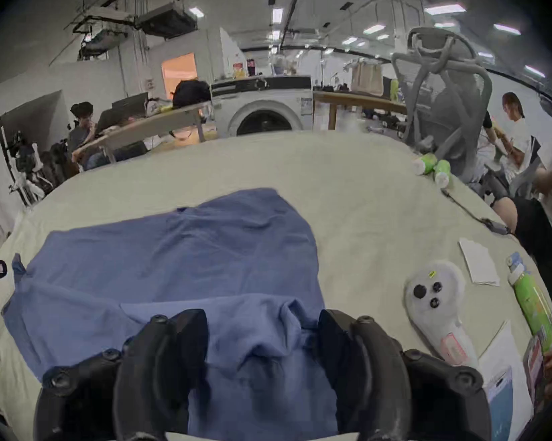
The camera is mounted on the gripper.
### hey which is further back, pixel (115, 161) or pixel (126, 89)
That would be pixel (126, 89).

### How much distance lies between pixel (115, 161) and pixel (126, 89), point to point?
Estimated: 5.112 m.

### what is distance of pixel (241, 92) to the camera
Close to 0.915 m.

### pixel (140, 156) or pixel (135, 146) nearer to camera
Should be pixel (140, 156).

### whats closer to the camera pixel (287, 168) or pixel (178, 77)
It looks like pixel (287, 168) is nearer.

